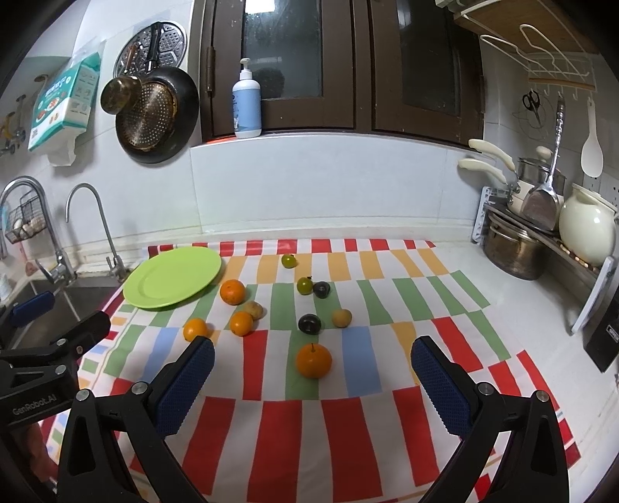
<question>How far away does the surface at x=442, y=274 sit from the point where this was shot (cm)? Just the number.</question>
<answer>42.7</answer>
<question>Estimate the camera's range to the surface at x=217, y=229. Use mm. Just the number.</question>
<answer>519</answer>
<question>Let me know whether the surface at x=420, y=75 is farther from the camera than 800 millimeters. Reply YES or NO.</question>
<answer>NO</answer>
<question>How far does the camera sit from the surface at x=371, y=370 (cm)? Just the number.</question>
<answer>25.6</answer>
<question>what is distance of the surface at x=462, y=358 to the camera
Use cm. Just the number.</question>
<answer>25.3</answer>
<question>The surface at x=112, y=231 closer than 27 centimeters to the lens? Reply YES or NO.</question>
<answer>NO</answer>
